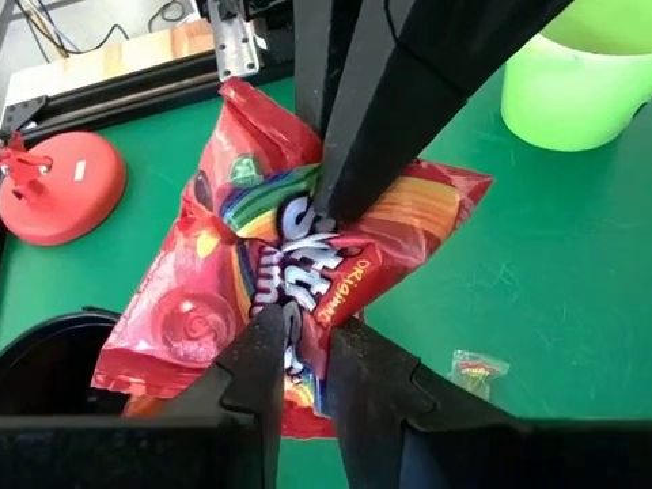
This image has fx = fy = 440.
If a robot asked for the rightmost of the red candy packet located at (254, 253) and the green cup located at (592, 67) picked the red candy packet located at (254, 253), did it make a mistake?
Yes.
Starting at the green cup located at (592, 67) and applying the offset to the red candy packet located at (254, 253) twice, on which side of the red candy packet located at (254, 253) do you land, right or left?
Left.
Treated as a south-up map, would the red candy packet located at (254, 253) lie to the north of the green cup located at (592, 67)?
Yes.
